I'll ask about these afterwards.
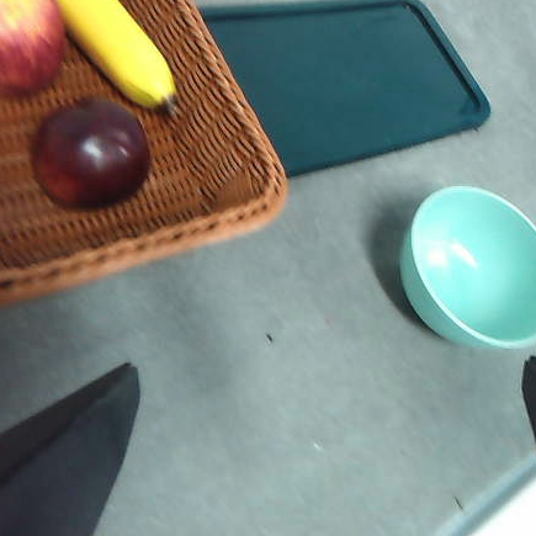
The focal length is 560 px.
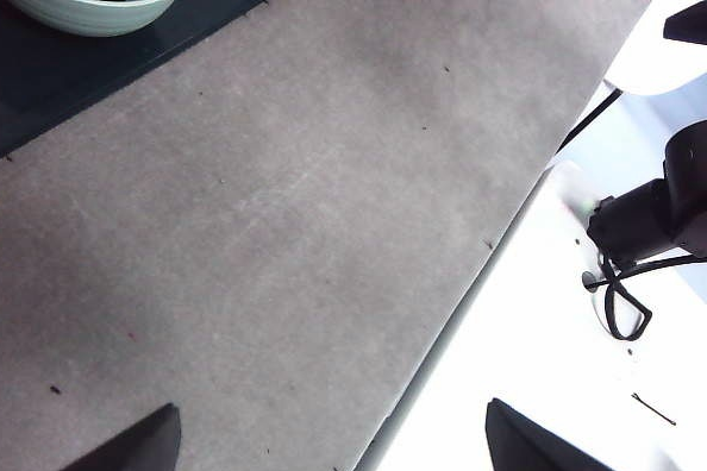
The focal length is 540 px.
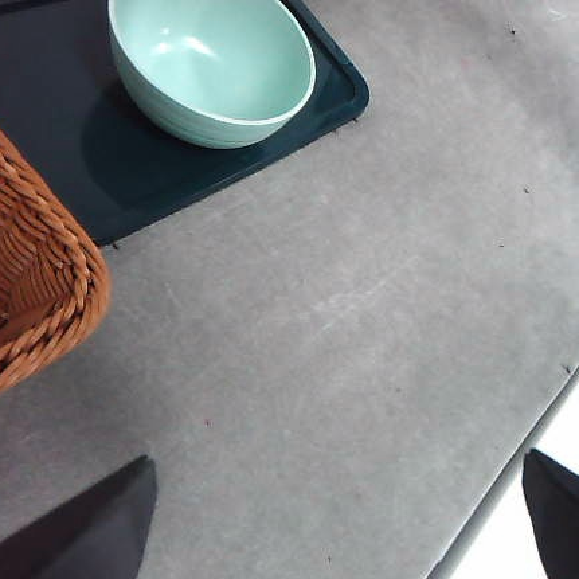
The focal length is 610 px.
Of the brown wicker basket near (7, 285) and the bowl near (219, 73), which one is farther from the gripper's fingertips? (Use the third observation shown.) the bowl
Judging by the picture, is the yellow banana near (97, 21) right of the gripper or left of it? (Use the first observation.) left
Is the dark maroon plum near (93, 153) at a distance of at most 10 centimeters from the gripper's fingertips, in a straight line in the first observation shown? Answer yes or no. no
